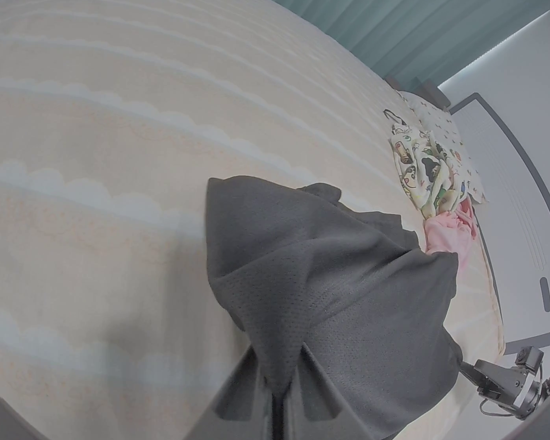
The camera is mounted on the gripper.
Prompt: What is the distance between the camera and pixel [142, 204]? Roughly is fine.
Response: 4 inches

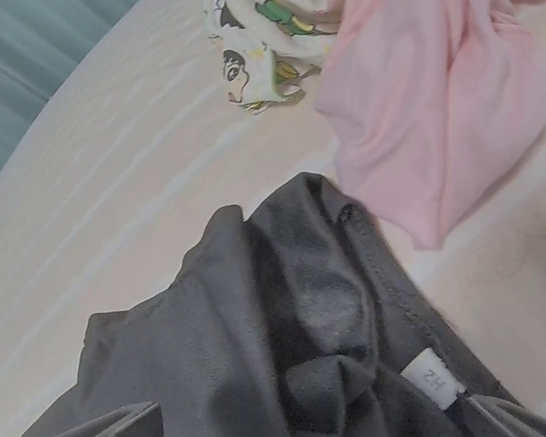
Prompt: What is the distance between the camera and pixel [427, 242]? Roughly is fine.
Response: 4 inches

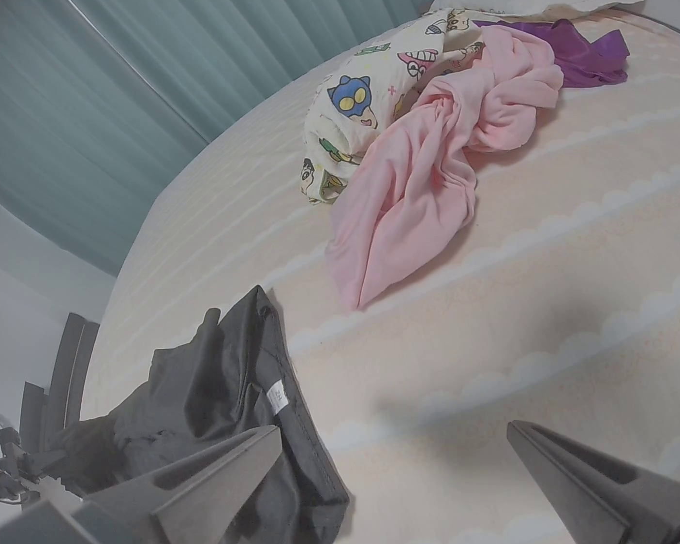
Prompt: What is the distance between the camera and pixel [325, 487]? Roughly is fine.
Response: 5 inches

